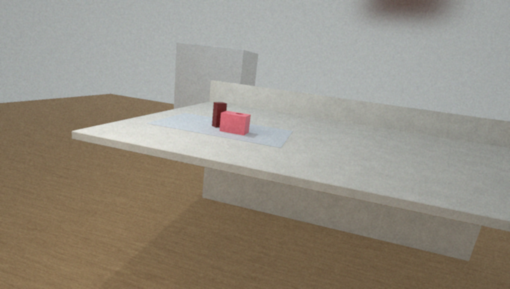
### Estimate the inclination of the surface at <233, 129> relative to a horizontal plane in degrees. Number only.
90

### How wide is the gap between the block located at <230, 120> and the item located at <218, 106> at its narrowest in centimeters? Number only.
1.2

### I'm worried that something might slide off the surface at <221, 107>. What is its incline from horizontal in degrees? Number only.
90

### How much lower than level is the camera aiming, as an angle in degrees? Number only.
15

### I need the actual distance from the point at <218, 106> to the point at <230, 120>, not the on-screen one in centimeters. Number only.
9.6

